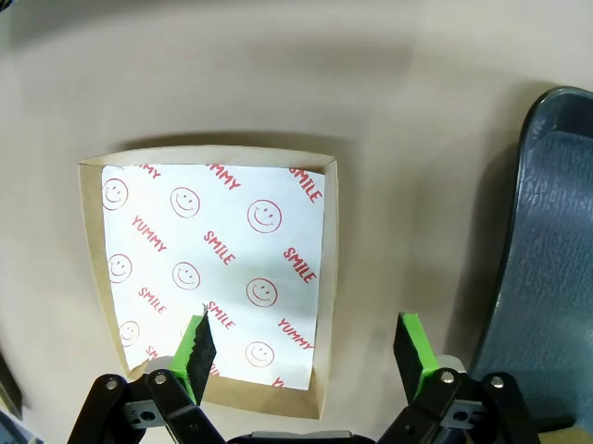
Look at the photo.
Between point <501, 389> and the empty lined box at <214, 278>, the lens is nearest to point <501, 389>.
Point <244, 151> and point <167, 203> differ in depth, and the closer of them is point <244, 151>.
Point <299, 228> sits 16.4 cm from the camera.
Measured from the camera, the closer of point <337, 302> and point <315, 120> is point <315, 120>.
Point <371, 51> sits 13.6 cm from the camera.
